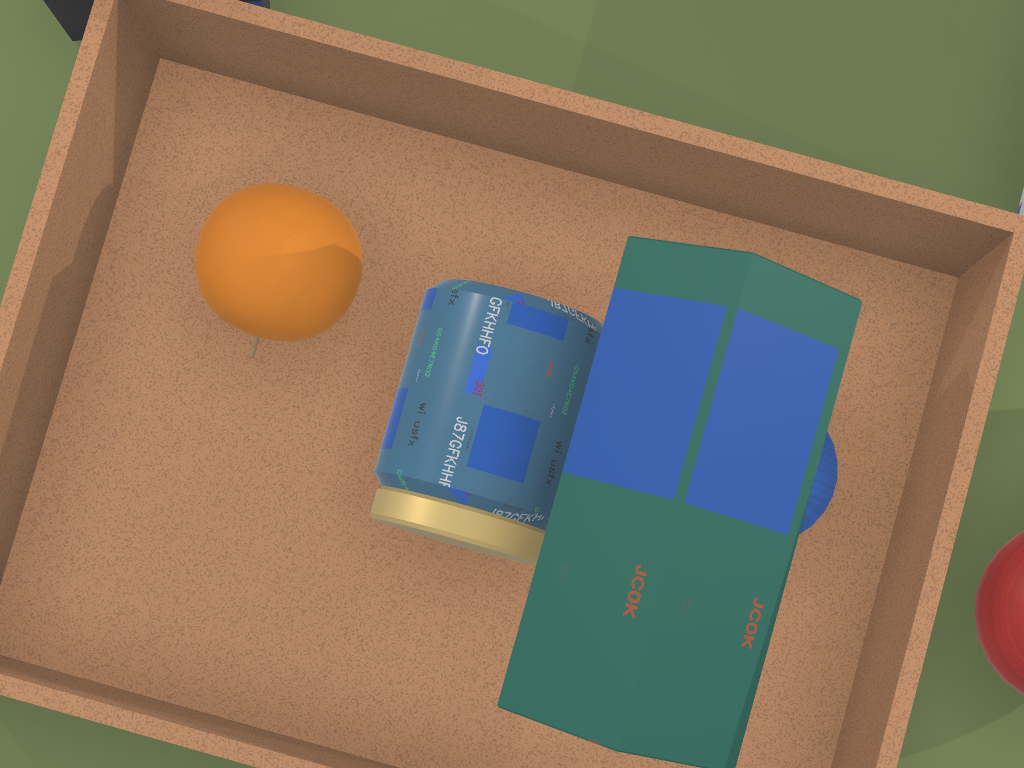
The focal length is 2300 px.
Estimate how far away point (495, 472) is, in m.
0.967
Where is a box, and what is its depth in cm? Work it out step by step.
Position in the image: (680, 502)
Endpoints: (612, 749), (751, 252)
Apparent size = sqrt((751 - 612)^2 + (749 - 252)^2) = 516 px
True size: about 20.3 cm
Depth = focal length * true size / apparent size = 2300 * 20.3 / 516 = 90.5 cm
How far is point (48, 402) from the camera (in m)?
1.041
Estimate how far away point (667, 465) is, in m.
0.915
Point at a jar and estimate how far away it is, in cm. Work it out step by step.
Position in the image: (484, 418)
Endpoints: (448, 543), (518, 291)
Apparent size = sqrt((518 - 448)^2 + (543 - 291)^2) = 262 px
True size: about 11.1 cm
Depth = focal length * true size / apparent size = 2300 * 11.1 / 262 = 97.4 cm
